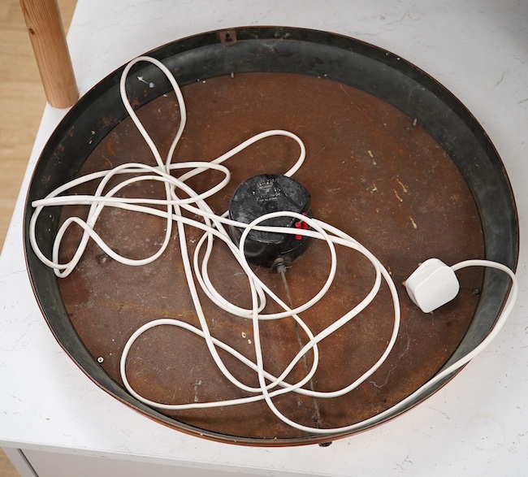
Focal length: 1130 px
Estimate the true distance between the white plug seen at 432,285 and the dark metal rim seen at 280,59. Use centimetres. Reply in plain English. Answer: roughly 30.8 cm
At what distance from the camera does the dark metal rim seen at 280,59 appear in centimetres? Reply in plain English. Answer: It's 118.7 cm away.
how far the spot at pixel 304,33 from the spot at pixel 379,143
Use centimetres. Reply in plain English. Answer: About 13.8 cm.
Do you think the spot at pixel 136,20 or the white plug seen at 432,285 is closer to the camera? Reply in plain English. Answer: I'd say the white plug seen at 432,285.
Say how far the spot at pixel 134,314 is from the spot at pixel 136,20. Use centimetres. Reply in plain English. Answer: 36.4 cm or so.
Give me the range from the camera to the spot at pixel 379,143. Use centimetres. Reply in plain English. Answer: Around 114.9 cm.
